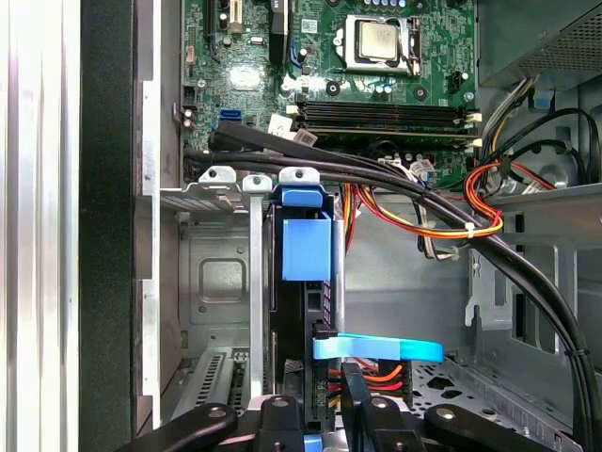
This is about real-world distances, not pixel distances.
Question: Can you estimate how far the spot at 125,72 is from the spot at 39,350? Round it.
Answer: 26 centimeters

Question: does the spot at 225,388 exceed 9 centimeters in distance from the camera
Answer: Yep

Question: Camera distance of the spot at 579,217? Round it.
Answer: 22 centimeters

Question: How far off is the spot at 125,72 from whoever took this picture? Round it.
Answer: 14 centimeters

